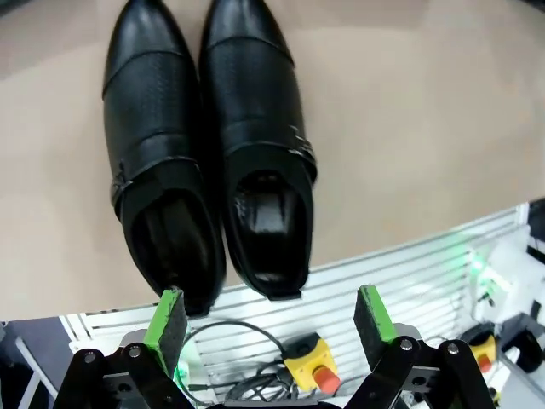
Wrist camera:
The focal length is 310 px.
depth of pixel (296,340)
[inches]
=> 21.0 inches
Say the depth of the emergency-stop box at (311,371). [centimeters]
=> 47.7 centimeters
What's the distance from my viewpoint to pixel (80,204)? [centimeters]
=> 26.8 centimeters
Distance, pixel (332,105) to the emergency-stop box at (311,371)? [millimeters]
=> 422 millimeters
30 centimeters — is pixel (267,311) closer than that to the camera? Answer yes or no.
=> no
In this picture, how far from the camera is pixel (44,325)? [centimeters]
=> 120.6 centimeters
